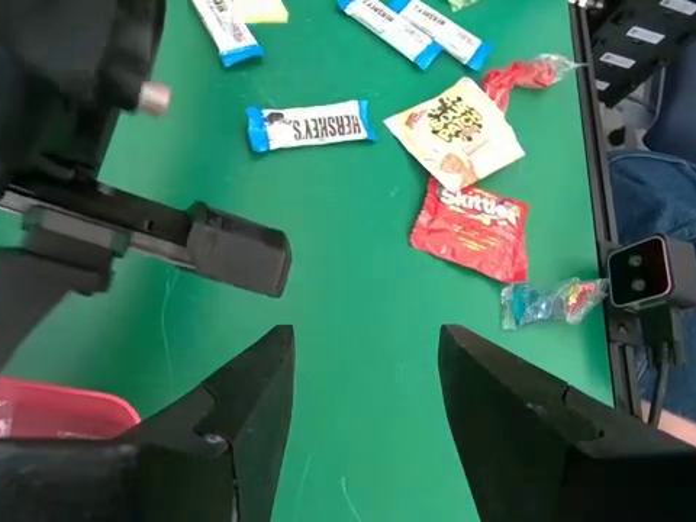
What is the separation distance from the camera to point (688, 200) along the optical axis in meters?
0.525

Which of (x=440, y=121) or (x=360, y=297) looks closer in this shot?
(x=360, y=297)

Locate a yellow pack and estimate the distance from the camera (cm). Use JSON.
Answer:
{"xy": [463, 123], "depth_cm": 35.7}

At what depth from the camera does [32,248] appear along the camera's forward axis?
0.118m

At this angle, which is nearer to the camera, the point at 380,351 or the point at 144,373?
the point at 144,373

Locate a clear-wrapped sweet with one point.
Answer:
(551, 302)

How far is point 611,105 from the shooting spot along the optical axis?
0.737 m

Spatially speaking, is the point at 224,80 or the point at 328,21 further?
the point at 328,21

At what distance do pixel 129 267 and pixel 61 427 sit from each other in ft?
0.311

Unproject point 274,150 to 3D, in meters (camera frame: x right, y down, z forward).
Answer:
(-0.052, -0.077, 0.325)

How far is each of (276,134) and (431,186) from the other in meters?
0.116

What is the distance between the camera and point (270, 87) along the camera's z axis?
0.345 meters

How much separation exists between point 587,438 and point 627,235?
517mm

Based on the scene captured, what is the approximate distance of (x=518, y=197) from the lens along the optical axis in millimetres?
371

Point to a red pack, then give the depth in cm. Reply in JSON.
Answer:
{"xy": [469, 231], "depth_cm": 33.3}

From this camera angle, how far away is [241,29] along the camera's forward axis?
0.347m

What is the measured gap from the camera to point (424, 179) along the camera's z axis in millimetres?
353

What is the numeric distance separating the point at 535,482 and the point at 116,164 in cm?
29.6

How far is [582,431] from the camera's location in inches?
2.41

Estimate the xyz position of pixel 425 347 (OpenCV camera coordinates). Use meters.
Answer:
(0.048, 0.055, 0.302)
